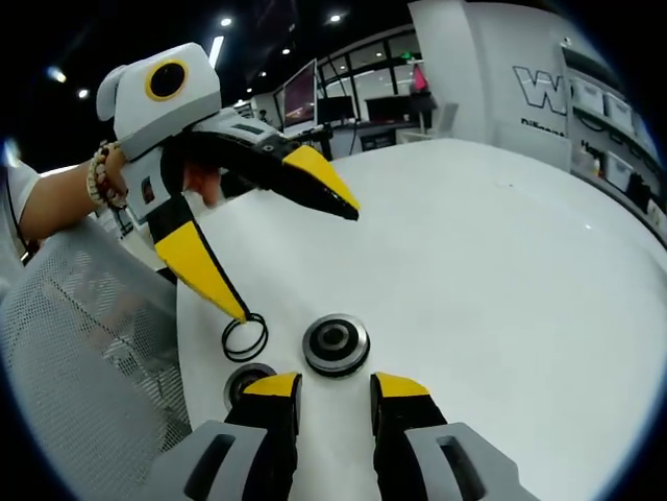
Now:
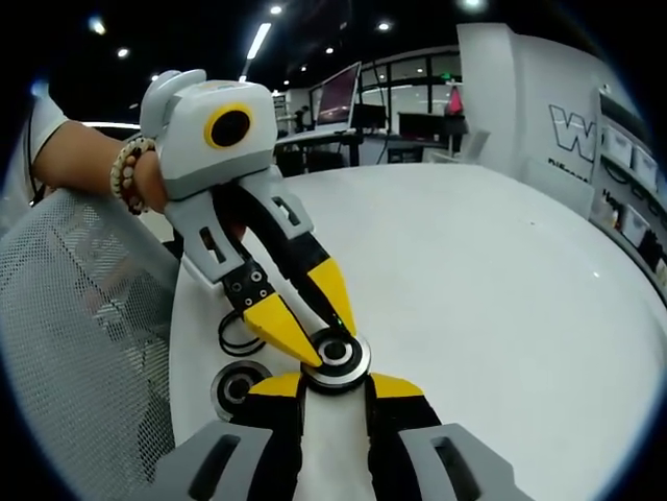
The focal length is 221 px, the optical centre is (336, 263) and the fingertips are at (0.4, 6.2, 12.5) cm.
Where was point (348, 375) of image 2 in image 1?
[347, 358]
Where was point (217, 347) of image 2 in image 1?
[223, 357]
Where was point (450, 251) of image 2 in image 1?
[431, 226]
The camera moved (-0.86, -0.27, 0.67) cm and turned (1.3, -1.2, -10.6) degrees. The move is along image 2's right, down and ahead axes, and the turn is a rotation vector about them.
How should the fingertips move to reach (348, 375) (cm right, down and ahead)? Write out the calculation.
Same point in image 1: (347, 358)
Lens distortion: too large to triangulate
Estimated depth ≈ 10.8 cm
Right of the camera ≈ 0.6 cm
Down from the camera ≈ 6.0 cm
Offset = (right, down, depth) − fingertips = (0.6, 6.0, 10.8) − (0.4, 6.2, 12.5) = (0.2, -0.2, -1.7) cm
Between the fingers? yes
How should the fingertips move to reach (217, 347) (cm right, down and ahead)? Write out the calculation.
Same point in image 1: (223, 357)
Lens distortion: too large to triangulate
Estimated depth ≈ 14.0 cm
Right of the camera ≈ -8.9 cm
Down from the camera ≈ 6.2 cm
Offset = (right, down, depth) − fingertips = (-8.9, 6.2, 14.0) − (0.4, 6.2, 12.5) = (-9.3, 0.0, 1.5) cm
Between the fingers? no
